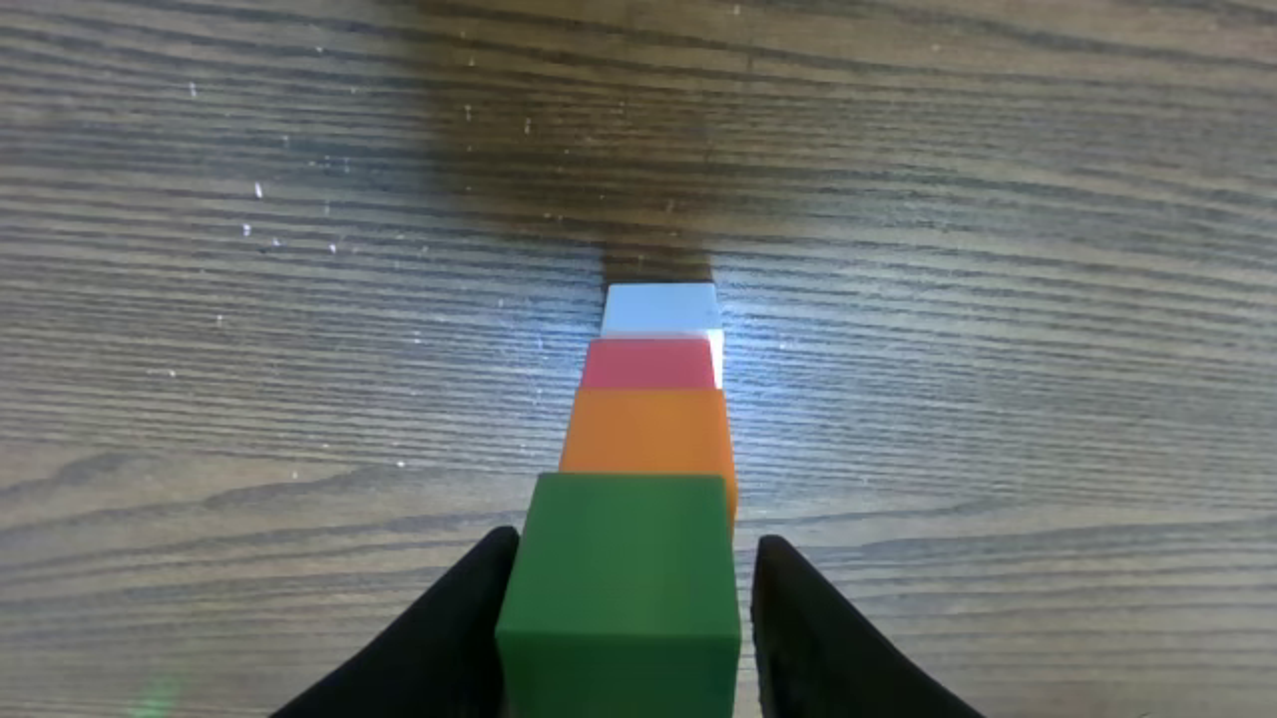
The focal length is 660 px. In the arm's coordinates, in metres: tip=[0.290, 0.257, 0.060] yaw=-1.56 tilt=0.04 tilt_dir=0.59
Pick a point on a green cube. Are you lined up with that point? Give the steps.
Green cube: pixel (621, 579)
Spot straight below the gripper: (649, 354)
Offset right in the image ≈ -0.001 m
Offset up in the image ≈ 0.016 m (measured parallel to the ground, though from here the point appears below the landing spot)
Image right, in the arm's axes = (cos(yaw), sin(yaw)) = (cos(-1.56), sin(-1.56)) = (0.011, -1.000)
Image up, in the arm's axes = (-sin(yaw), cos(yaw)) = (1.000, 0.011)
Move = offset right · image right + offset up · image up = -0.001 · (0.011, -1.000) + 0.016 · (1.000, 0.011) = (0.016, 0.001) m
New position = tip + move = (0.290, 0.257) + (0.016, 0.001) = (0.306, 0.258) m
Distance to move = √(0.016² + 0.001²) = 0.016 m
Lined up (within 0.02 m)? 0.016 < 0.02, so yes
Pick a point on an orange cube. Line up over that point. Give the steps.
Orange cube: pixel (649, 431)
Spot straight below the gripper: (649, 354)
Offset right in the image ≈ 0.001 m
Offset up in the image ≈ 0.016 m (measured parallel to the ground, though from here the point appears below the landing spot)
Image right, in the arm's axes = (cos(yaw), sin(yaw)) = (cos(-1.56), sin(-1.56)) = (0.011, -1.000)
Image up, in the arm's axes = (-sin(yaw), cos(yaw)) = (1.000, 0.011)
Move = offset right · image right + offset up · image up = 0.001 · (0.011, -1.000) + 0.016 · (1.000, 0.011) = (0.016, -0.001) m
New position = tip + move = (0.290, 0.257) + (0.016, -0.001) = (0.306, 0.256) m
Distance to move = √(0.016² + (-0.001)²) = 0.016 m
Lined up to begin with (within 0.02 m)? 0.016 < 0.02, so yes
